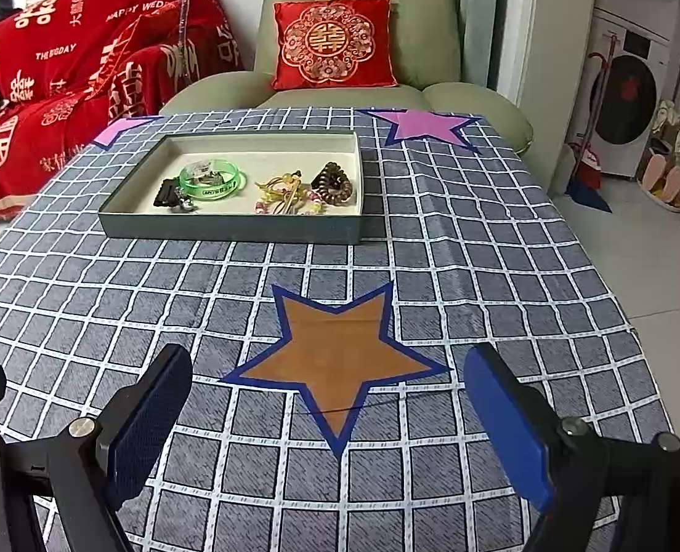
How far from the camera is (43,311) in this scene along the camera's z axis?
0.965 ft

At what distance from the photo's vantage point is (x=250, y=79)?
1.075 meters

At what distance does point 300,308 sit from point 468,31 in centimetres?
138.3

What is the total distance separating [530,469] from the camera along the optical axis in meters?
0.069

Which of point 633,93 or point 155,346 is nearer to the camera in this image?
point 155,346

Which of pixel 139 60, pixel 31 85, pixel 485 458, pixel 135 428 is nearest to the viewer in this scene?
pixel 135 428

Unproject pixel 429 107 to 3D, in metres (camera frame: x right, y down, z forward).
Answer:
(0.250, -0.461, 0.951)

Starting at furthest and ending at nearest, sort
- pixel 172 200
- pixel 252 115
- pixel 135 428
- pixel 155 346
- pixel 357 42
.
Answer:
1. pixel 357 42
2. pixel 252 115
3. pixel 172 200
4. pixel 155 346
5. pixel 135 428

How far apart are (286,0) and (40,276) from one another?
4.365 feet

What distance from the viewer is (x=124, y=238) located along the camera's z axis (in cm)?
37.8

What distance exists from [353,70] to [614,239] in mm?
1311

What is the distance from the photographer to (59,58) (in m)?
1.273

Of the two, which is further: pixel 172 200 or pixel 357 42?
pixel 357 42

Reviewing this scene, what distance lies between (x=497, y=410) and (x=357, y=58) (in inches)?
48.41

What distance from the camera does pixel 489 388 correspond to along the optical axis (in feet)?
0.321

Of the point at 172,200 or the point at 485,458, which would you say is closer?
the point at 485,458

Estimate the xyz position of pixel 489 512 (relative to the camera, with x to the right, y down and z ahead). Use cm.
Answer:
(9.6, 15.4, 19.5)

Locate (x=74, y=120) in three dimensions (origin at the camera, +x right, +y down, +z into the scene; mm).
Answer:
(-936, -533, 1011)

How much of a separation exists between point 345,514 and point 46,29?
90.29 inches

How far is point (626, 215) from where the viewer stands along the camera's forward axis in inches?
59.04

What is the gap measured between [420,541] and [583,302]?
27.3cm

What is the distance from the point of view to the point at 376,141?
1.846ft

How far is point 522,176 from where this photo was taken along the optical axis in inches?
19.77
